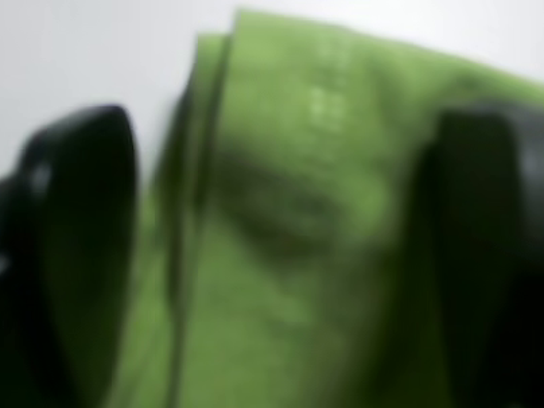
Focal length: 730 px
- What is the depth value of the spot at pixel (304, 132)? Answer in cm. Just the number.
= 11.9
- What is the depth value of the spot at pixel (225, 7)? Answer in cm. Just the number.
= 15.0
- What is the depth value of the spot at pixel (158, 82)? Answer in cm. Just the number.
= 14.3
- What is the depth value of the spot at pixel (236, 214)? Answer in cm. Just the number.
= 12.0
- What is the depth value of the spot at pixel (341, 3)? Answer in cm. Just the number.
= 15.2
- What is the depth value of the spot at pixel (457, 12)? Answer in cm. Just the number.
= 15.3
